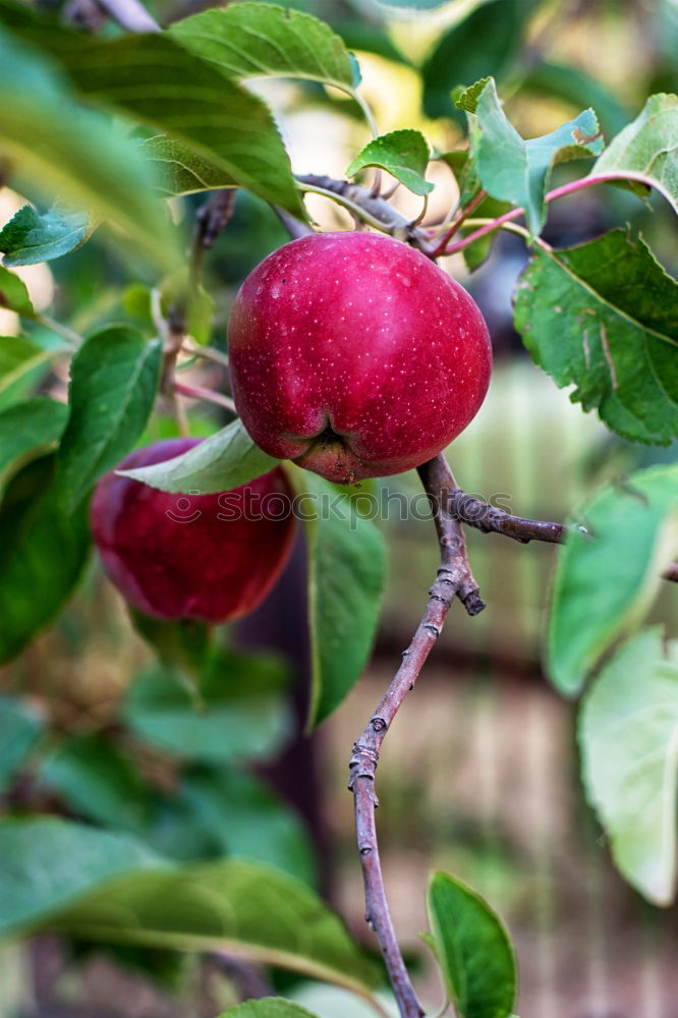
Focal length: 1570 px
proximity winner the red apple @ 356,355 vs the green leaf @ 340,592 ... the red apple
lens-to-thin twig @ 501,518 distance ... 406 millimetres
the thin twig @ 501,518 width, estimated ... 6 millimetres
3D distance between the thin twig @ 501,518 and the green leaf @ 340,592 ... 129 millimetres
